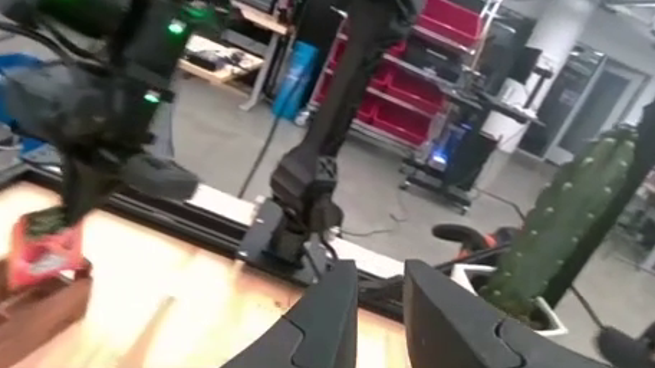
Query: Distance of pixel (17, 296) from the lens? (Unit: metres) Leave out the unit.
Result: 0.45
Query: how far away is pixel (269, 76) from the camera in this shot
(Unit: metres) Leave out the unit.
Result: 4.58
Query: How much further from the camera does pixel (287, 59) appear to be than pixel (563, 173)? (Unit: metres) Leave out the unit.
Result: 4.01
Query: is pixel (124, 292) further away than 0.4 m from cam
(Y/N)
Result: Y
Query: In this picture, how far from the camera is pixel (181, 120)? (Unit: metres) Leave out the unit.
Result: 3.55
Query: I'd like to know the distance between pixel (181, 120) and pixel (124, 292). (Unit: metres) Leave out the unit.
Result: 3.21
